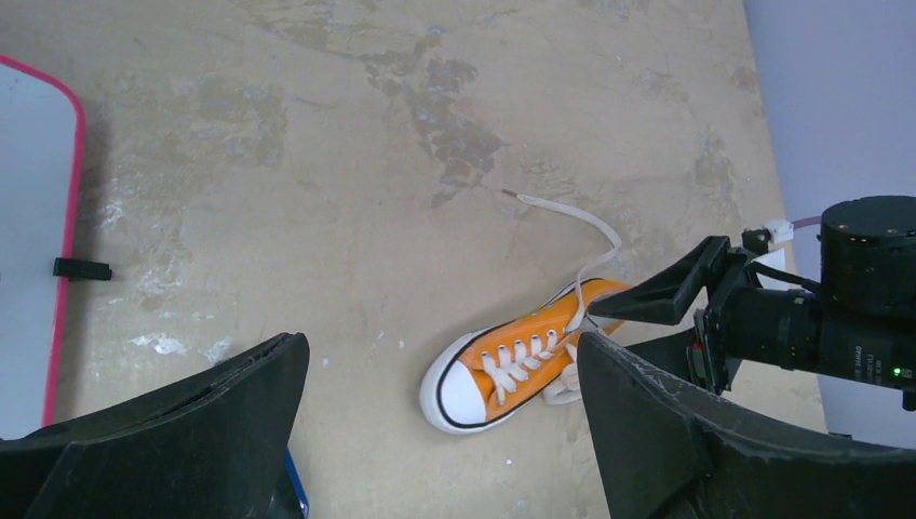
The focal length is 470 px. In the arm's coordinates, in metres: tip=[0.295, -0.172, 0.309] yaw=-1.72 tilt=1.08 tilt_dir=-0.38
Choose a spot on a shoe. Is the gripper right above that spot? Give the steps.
Shoe: at (510, 361)
Where the gripper would land: (324, 352)
Gap right in the picture ≈ 0.162 m
Gap up in the picture ≈ -0.006 m
Picture right, in the arm's axes = (cos(yaw), sin(yaw)) = (cos(-1.72), sin(-1.72)) = (-0.149, -0.989)
Picture up, in the arm's axes = (-sin(yaw), cos(yaw)) = (0.989, -0.149)
Move = gap right · picture right + gap up · picture up = 0.162 · (-0.149, -0.989) + (-0.006) · (0.989, -0.149) = (-0.030, -0.159) m
Target = tip + move = (0.295, -0.172) + (-0.030, -0.159) = (0.265, -0.331) m
Length of the move = √((-0.030)² + (-0.159)²) = 0.162 m
Lined up (within 0.02 m)? 0.162 ≥ 0.02, so no
